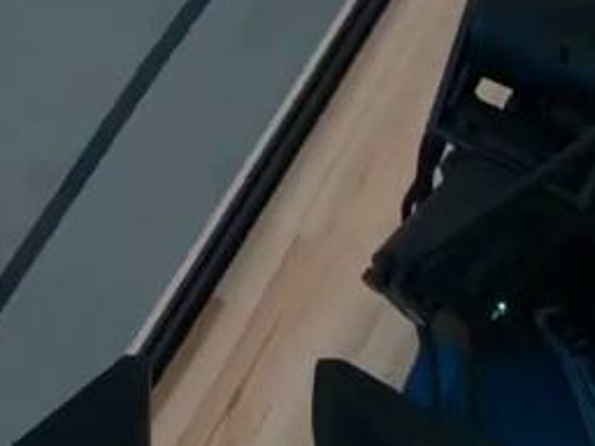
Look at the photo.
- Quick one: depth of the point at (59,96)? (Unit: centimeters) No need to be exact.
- 217 cm
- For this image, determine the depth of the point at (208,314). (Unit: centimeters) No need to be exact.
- 61 cm
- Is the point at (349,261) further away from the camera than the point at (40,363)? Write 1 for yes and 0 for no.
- 0
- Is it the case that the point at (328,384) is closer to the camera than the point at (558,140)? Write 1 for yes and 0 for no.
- 1
